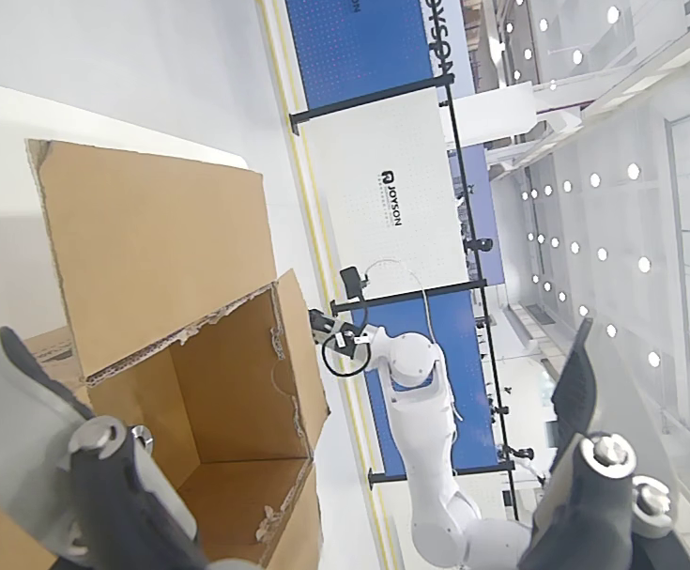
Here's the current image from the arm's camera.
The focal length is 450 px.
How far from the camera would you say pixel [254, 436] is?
Estimated at 559mm.

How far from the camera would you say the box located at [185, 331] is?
Estimated at 332mm.

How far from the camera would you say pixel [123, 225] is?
Estimated at 263mm.

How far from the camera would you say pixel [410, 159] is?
Estimated at 3162mm.

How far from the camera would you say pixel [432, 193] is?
Estimated at 3166mm.

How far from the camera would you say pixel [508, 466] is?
Estimated at 3504mm.

